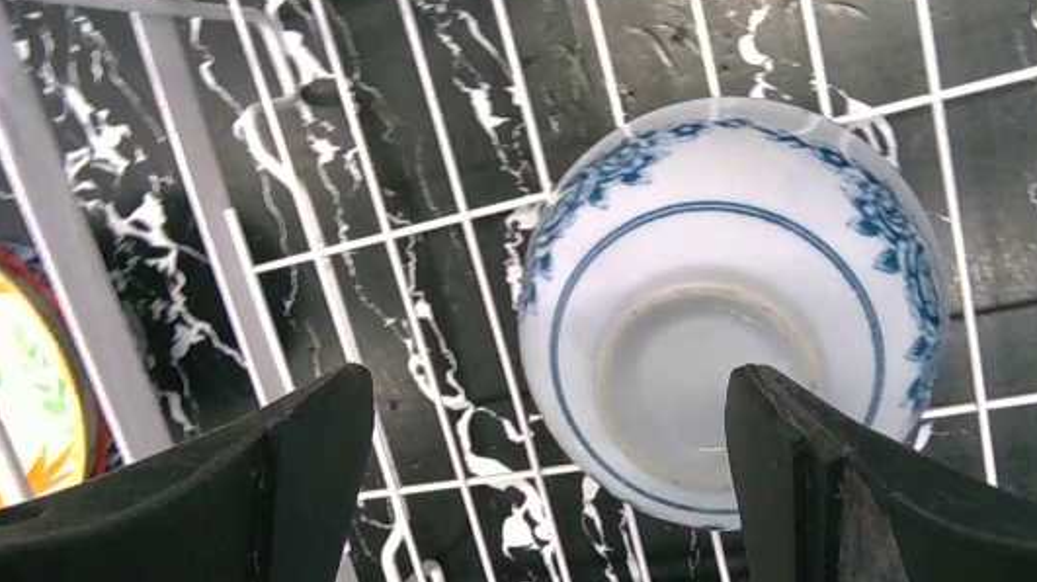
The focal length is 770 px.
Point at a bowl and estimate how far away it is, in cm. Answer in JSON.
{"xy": [727, 235], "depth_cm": 16.4}
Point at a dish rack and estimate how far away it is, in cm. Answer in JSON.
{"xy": [6, 94], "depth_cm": 18.0}
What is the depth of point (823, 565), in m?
0.10
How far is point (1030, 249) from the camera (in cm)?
23.4
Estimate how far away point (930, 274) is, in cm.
17.7
